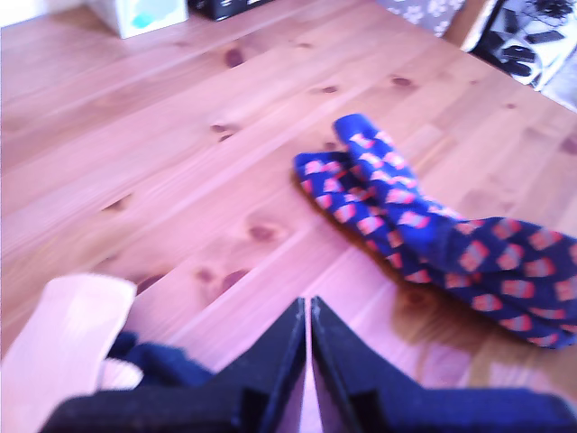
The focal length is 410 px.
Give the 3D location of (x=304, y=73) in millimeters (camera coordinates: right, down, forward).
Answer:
(13, -198, 547)

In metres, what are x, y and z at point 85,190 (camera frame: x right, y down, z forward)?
(-0.199, -0.029, 0.389)

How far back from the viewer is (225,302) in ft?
1.12

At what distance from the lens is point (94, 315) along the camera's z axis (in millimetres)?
290

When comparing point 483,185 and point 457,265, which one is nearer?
point 457,265

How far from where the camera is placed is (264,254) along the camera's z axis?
1.225 ft

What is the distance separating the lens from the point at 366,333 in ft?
1.12

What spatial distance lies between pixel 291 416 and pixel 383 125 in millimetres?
452

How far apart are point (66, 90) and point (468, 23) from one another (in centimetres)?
60.4

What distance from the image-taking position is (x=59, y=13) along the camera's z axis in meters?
0.56

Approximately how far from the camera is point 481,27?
27.61 inches

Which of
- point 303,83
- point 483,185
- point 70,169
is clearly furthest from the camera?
point 303,83

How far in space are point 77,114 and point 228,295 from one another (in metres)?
0.28

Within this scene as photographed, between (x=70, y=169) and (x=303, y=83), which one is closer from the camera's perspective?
(x=70, y=169)

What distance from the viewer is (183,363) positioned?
27.8cm

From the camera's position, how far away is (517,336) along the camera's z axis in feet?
1.18

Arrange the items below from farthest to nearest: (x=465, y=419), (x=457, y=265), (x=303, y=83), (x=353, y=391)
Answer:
(x=303, y=83), (x=457, y=265), (x=353, y=391), (x=465, y=419)

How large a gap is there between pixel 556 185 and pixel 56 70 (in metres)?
0.61

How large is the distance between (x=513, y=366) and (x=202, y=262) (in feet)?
0.91

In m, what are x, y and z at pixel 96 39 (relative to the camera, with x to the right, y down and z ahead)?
(-0.257, -0.237, 0.532)

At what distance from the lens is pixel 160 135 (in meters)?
0.44

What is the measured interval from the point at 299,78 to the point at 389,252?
0.29 metres

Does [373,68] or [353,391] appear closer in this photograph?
[353,391]
